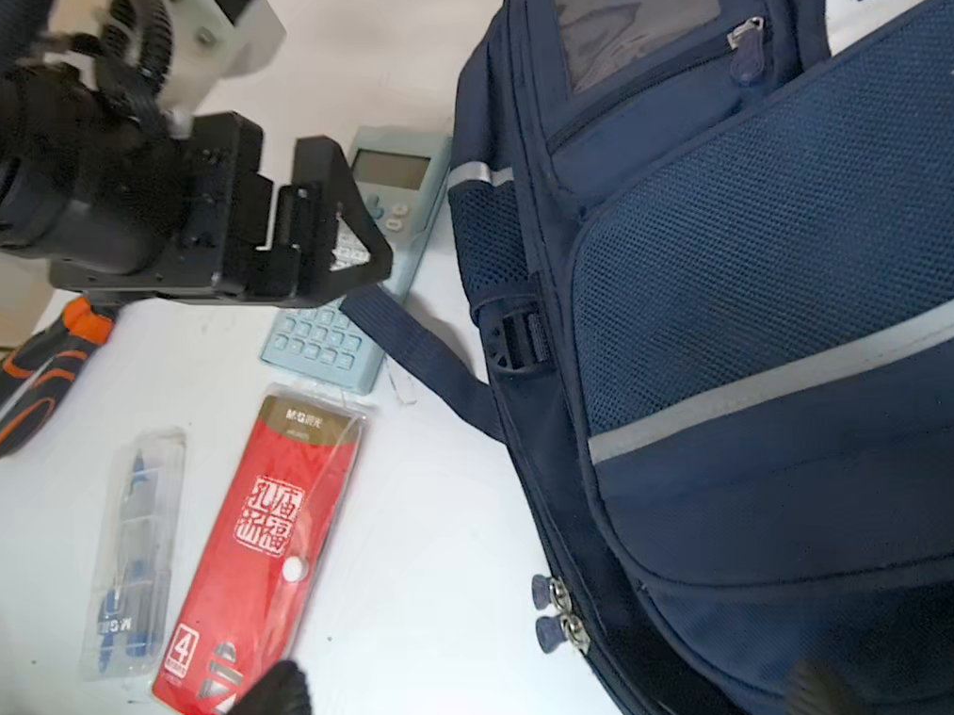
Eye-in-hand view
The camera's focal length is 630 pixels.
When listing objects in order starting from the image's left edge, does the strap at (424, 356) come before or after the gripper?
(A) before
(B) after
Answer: (A) before
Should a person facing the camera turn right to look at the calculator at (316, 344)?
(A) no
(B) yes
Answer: (B) yes
